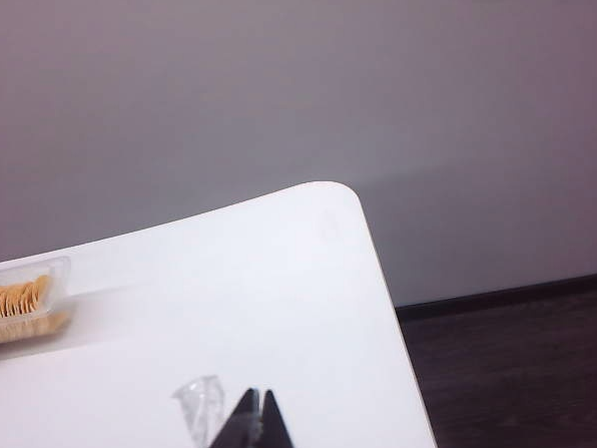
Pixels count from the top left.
**How far away does the desk @ 275,282 sit from the point where this was shot in cm? Return JSON.**
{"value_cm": 39.8}

**Estimate how far the surface at 445,423 lies from the container @ 20,302 in the physical scene. Answer in cm. Return JSON.**
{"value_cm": 92.9}

**How far off is the container @ 20,302 from whoever took this picture in cm? Return JSON.**
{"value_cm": 36.8}

**Tell me how far into the scene the surface at 445,423 sits, measured from the camera. Answer in cm. Return JSON.**
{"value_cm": 101.6}

